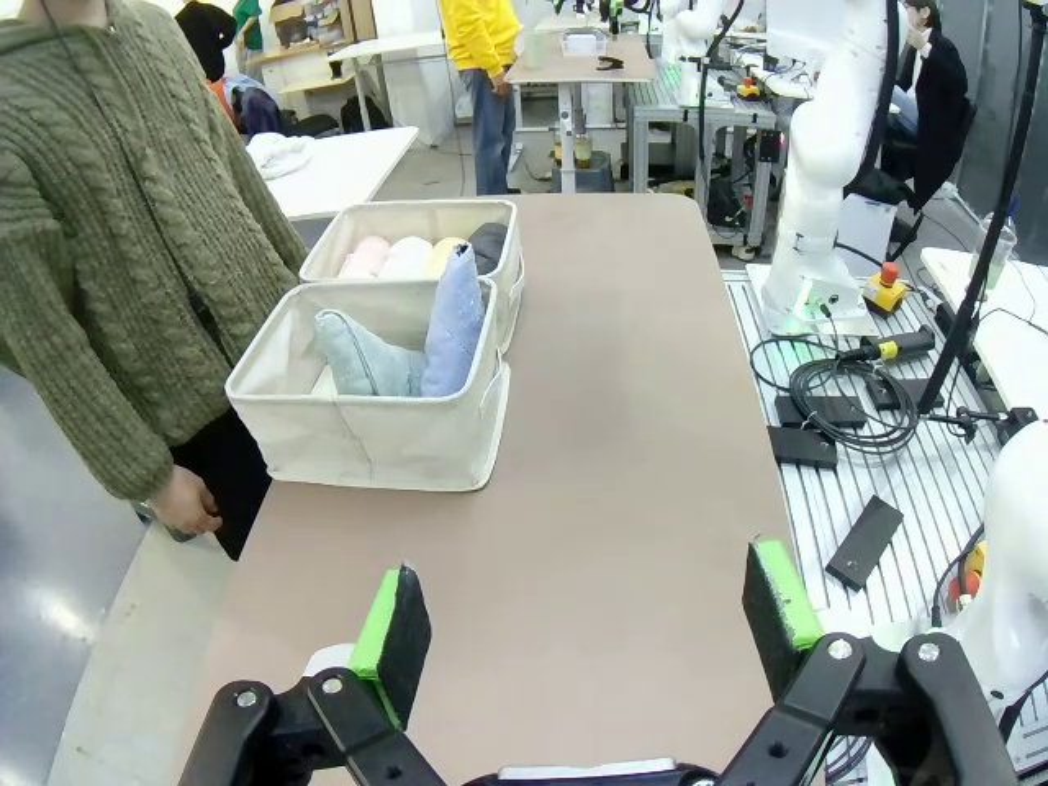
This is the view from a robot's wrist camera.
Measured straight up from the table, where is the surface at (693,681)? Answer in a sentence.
It's 0.0 cm up.
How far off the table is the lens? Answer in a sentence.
It's 51.7 cm up.
